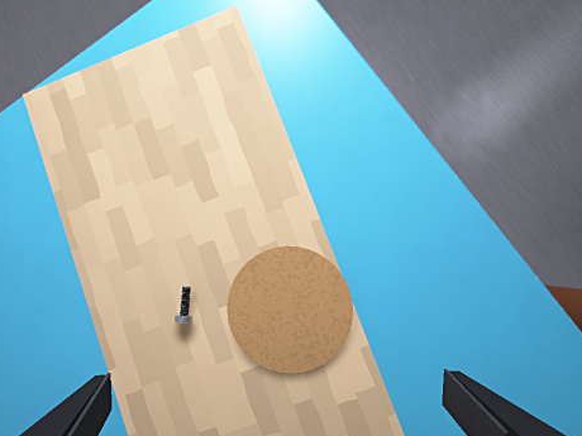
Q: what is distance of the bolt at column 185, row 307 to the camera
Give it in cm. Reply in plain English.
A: In camera coordinates, the bolt at column 185, row 307 has a depth of 36.6 centimetres.
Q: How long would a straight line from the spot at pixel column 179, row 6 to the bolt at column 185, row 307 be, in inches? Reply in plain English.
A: The estimated distance from the bolt at column 185, row 307 to the spot at pixel column 179, row 6 is 10.8 inches.
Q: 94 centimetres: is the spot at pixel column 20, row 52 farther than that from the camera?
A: Yes
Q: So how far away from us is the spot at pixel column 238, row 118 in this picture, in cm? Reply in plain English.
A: The depth of the spot at pixel column 238, row 118 is 38.9 centimetres.
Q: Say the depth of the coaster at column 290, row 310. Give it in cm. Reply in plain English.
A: Relative to the camera, the coaster at column 290, row 310 sits at a depth of 36.8 centimetres.
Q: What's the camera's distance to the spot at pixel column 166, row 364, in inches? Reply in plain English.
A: From the viewpoint of this photo, the spot at pixel column 166, row 364 is 14.6 inches away.
